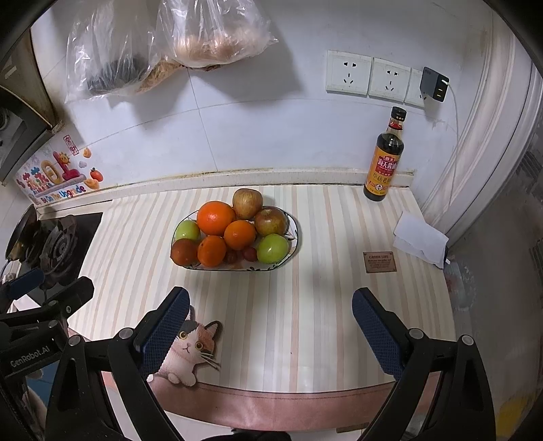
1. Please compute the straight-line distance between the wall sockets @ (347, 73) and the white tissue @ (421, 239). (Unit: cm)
38.8cm.
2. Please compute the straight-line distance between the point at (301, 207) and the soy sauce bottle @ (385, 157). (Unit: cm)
22.8cm.
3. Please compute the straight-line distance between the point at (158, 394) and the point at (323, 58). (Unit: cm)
69.8cm.
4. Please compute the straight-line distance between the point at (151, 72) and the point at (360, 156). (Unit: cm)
49.2cm.
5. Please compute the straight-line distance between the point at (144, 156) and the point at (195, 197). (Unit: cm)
19.3cm.
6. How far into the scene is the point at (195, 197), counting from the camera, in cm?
54.1cm.
